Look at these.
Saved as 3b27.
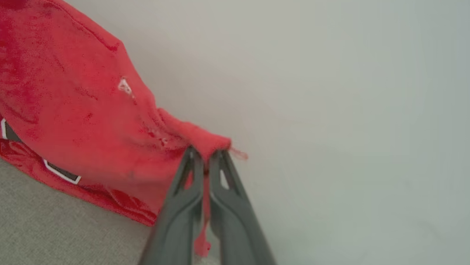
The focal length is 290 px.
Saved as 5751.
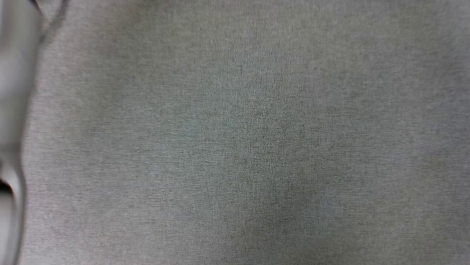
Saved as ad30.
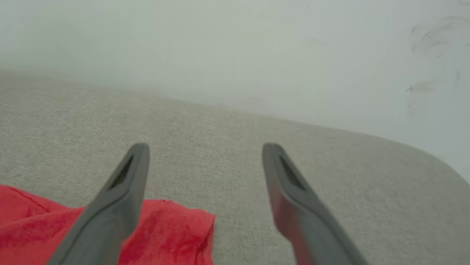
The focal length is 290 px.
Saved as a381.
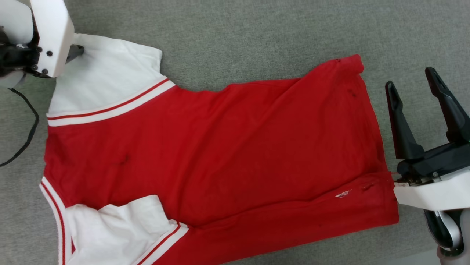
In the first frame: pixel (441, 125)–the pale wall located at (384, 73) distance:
0.068 m
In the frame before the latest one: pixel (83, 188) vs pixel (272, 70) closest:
pixel (83, 188)
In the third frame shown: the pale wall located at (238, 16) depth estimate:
0.493 m
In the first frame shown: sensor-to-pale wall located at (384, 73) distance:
0.252 m
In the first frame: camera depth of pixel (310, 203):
0.351 m
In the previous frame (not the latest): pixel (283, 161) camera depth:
0.097 m
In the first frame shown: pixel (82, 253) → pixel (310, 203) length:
0.251 m
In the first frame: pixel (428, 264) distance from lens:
0.344 m
